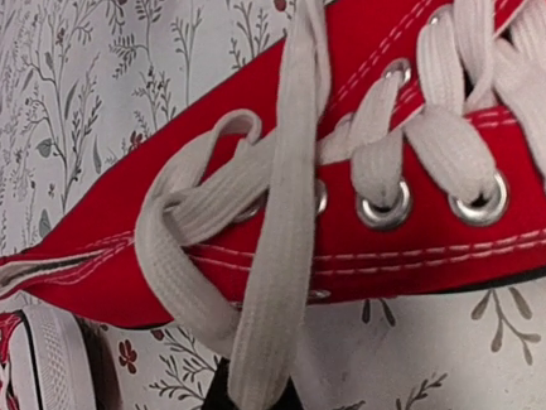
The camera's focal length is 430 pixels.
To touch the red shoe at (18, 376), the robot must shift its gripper 114 millimeters left, 85 millimeters down and 42 millimeters forward.
